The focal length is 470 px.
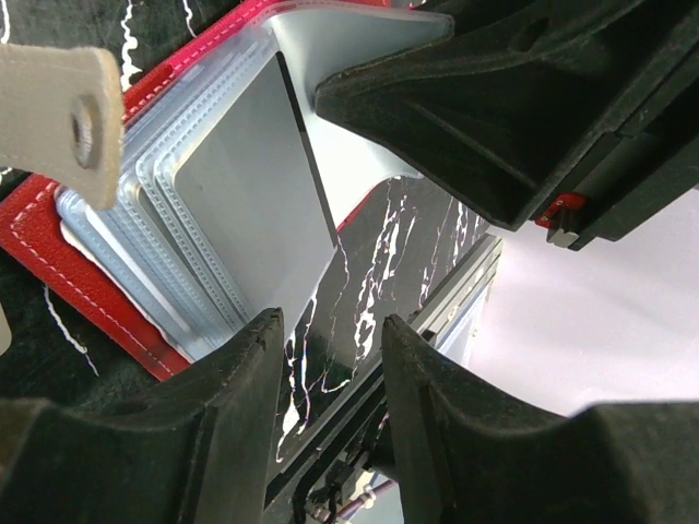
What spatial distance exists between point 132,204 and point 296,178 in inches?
2.46

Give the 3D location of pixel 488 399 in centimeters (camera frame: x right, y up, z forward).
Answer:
(2.4, -2.3, 8.1)

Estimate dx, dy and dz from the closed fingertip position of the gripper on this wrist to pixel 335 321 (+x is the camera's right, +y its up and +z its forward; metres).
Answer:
(-0.001, -0.013, 0.109)

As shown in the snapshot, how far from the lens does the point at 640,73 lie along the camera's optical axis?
0.093 meters

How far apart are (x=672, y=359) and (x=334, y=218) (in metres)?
0.499

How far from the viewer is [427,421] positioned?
76mm

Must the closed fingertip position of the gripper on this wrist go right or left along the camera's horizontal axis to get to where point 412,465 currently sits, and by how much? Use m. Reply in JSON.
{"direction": "right", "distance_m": 0.018}

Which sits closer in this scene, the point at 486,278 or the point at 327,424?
the point at 327,424

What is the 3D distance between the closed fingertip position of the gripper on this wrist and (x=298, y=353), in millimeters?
91

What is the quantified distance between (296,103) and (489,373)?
60.4 centimetres

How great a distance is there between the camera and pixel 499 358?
0.649 metres

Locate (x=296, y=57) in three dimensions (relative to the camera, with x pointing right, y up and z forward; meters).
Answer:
(-0.017, 0.064, 0.148)

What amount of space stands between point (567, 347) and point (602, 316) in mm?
65

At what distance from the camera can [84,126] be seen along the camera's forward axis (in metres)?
0.062

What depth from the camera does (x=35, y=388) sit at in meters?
0.117

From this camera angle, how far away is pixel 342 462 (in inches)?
13.27

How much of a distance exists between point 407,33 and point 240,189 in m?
0.068

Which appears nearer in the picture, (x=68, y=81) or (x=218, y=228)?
(x=68, y=81)

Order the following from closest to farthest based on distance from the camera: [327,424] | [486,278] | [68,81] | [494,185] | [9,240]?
[68,81], [9,240], [494,185], [327,424], [486,278]

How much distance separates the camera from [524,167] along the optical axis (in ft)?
0.445

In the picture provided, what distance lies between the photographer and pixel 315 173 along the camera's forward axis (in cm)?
16.6

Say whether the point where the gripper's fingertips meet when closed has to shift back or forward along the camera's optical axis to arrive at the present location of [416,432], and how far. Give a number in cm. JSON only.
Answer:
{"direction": "back", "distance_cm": 6.4}

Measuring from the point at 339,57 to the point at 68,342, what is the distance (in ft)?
0.377

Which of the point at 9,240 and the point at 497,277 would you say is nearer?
the point at 9,240

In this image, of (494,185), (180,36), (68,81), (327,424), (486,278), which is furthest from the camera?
(486,278)

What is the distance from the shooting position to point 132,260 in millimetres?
113

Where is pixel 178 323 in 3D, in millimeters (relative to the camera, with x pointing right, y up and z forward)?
(-49, -18, 134)
